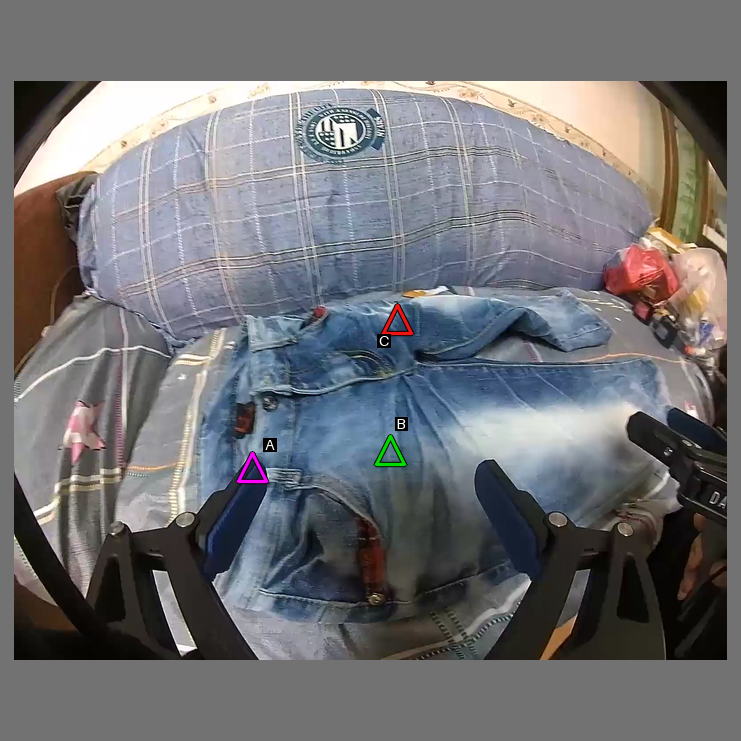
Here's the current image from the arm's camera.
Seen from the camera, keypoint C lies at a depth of 27.3 cm.
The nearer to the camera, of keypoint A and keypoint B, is keypoint A.
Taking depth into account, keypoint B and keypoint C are 13.4 cm apart.
